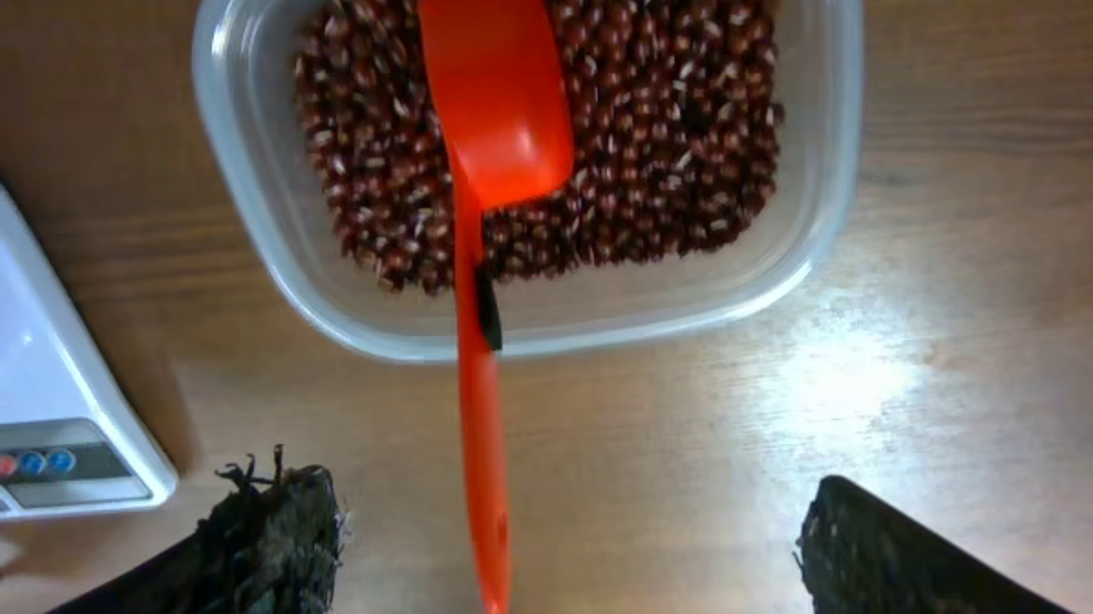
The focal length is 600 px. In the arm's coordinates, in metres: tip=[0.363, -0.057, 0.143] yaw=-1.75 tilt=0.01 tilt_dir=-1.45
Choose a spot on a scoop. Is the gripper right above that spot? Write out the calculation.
Scoop: pixel (488, 44)
Where the gripper would land: (577, 260)
Gap right in the image ~ -0.021 m
Gap up in the image ~ 0.064 m
Image right, in the arm's axes = (cos(yaw), sin(yaw)) = (cos(-1.75), sin(-1.75)) = (-0.178, -0.984)
Image up, in the arm's axes = (-sin(yaw), cos(yaw)) = (0.984, -0.178)
Move = gap right * image right + gap up * image up = -0.021 * (-0.178, -0.984) + 0.064 * (0.984, -0.178) = (0.067, 0.009) m
New position = tip + move = (0.363, -0.057) + (0.067, 0.009) = (0.430, -0.048) m
Length of the move = sqrt(0.067**2 + 0.009**2) = 0.068 m
Lined up (within 0.02 m)? 0.068 >= 0.02, so no
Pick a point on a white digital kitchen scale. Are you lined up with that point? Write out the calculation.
White digital kitchen scale: pixel (83, 461)
Where the gripper would land: (577, 260)
Gap right in the image ~ -0.224 m
Gap up in the image ~ -0.113 m
Image right, in the arm's axes = (cos(yaw), sin(yaw)) = (cos(-1.75), sin(-1.75)) = (-0.178, -0.984)
Image up, in the arm's axes = (-sin(yaw), cos(yaw)) = (0.984, -0.178)
Move = gap right * image right + gap up * image up = -0.224 * (-0.178, -0.984) + (-0.113) * (0.984, -0.178) = (-0.071, 0.241) m
New position = tip + move = (0.363, -0.057) + (-0.071, 0.241) = (0.292, 0.184) m
Length of the move = sqrt((-0.071)**2 + 0.241**2) = 0.251 m
Lined up (within 0.02 m)? 0.251 >= 0.02, so no
